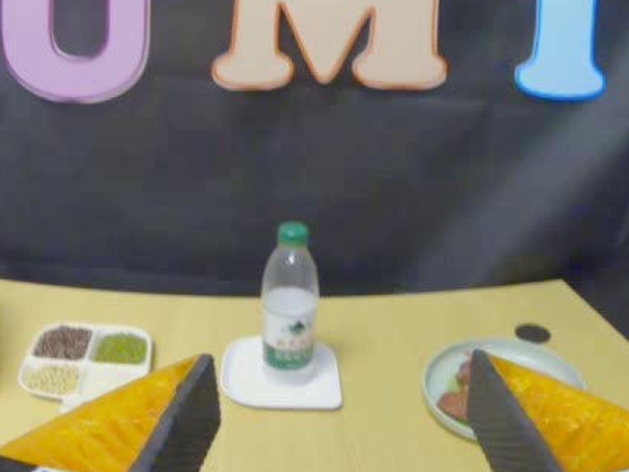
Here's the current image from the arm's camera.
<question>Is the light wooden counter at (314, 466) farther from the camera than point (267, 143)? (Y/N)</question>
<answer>N</answer>
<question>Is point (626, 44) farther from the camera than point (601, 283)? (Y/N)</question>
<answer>N</answer>
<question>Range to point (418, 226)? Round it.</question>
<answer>85 centimeters</answer>
